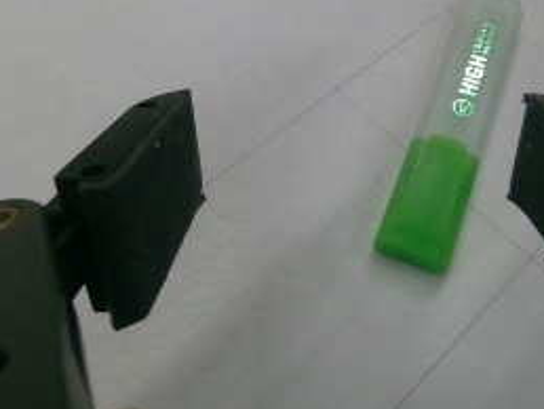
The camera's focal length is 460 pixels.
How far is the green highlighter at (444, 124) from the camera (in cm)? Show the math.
Real span ≈ 2.4 cm
Edge pixels: (422, 116), (485, 139)
Span in the image = √((485 − 422)² + (139 − 116)²) = 67 px
Depth = focal length × real span / span in the image = 460 × 2.4 / 67 = 16.5 cm
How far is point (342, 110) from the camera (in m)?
0.176
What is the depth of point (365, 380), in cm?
13.0
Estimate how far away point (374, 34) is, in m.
0.194
